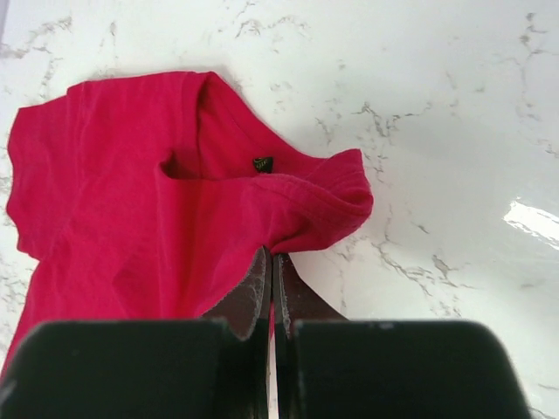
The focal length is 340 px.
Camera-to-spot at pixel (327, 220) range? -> approximately 14.3 centimeters
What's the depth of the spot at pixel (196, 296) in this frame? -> approximately 25.0 centimeters
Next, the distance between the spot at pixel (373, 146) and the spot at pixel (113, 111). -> approximately 22.0 centimeters
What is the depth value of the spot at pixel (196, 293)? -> approximately 24.9 centimeters
